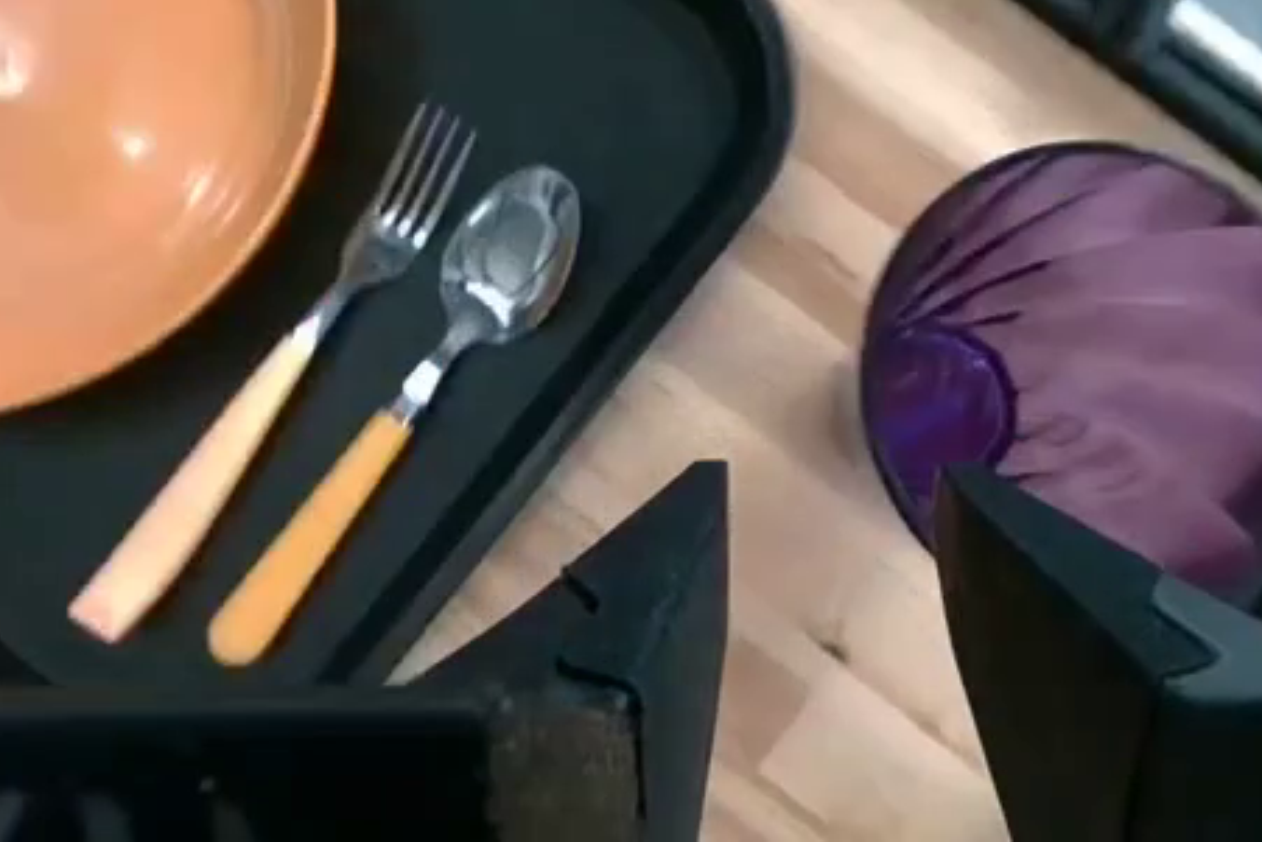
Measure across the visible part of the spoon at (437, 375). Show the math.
Real size ≈ 18.6 cm
Edge pixels: (268, 648), (561, 177)
Size in pixels = sqrt((561 - 268)^2 + (648 - 177)^2) = 555 px
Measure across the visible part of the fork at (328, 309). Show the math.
Real size ≈ 20.7 cm
Edge pixels: (100, 636), (459, 122)
Size in pixels = sqrt((459 - 100)^2 + (636 - 122)^2) = 627 px
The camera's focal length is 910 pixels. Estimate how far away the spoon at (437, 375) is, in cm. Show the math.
Depth = focal length * real size / size in pixels = 910 * 18.6 / 555 = 30.5 cm
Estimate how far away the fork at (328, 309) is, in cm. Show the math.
Depth = focal length * real size / size in pixels = 910 * 20.7 / 627 = 30.0 cm
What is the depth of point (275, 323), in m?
0.32
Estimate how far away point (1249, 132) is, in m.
0.33
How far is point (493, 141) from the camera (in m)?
0.33
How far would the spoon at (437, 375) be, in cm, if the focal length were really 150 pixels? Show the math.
Depth = focal length * real size / size in pixels = 150 * 18.6 / 555 = 5.0 cm
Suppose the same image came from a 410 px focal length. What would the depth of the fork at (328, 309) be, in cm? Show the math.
Depth = focal length * real size / size in pixels = 410 * 20.7 / 627 = 13.5 cm
